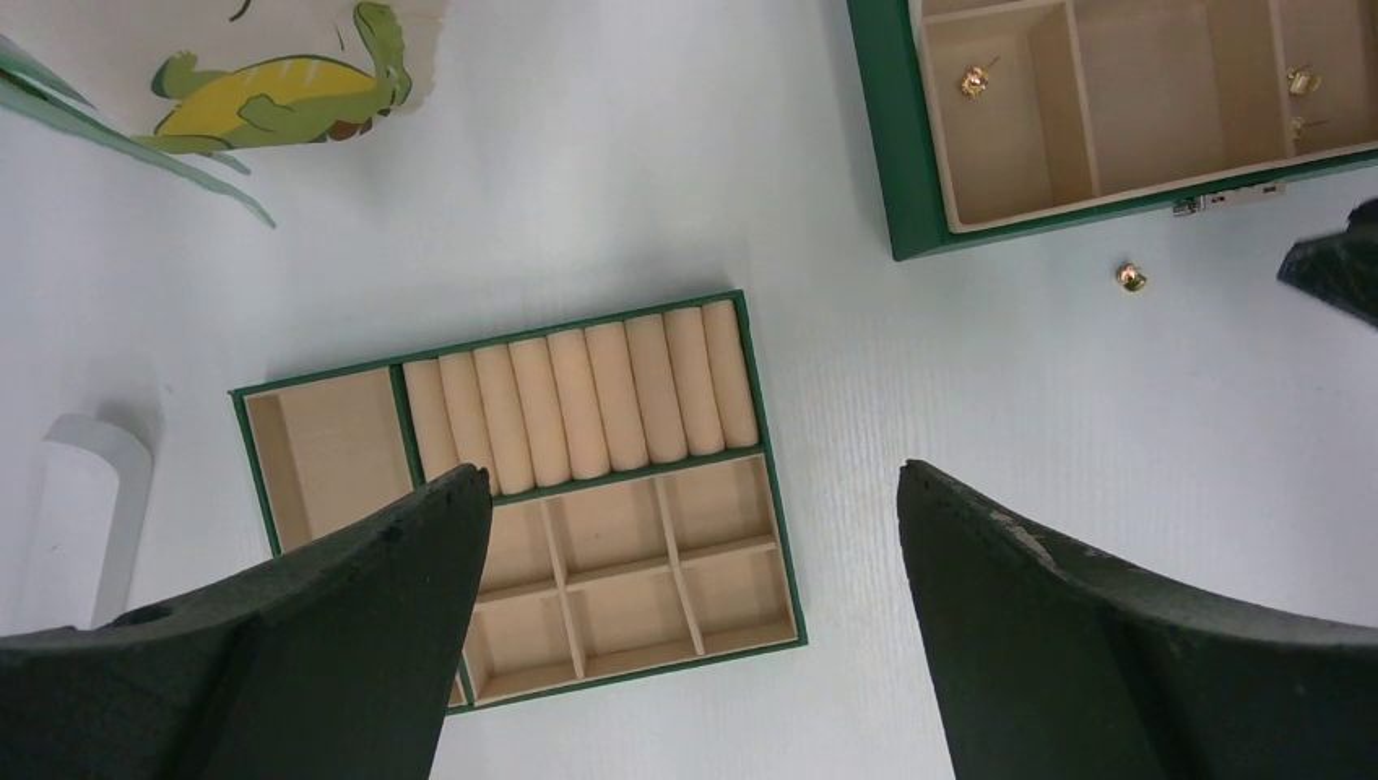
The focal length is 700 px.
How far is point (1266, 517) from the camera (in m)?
0.33
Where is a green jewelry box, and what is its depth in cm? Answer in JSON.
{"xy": [605, 410], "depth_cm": 29.5}
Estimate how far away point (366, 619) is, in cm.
9.3
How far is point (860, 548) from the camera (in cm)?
32.1
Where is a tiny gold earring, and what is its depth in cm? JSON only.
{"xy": [974, 82], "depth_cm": 30.1}
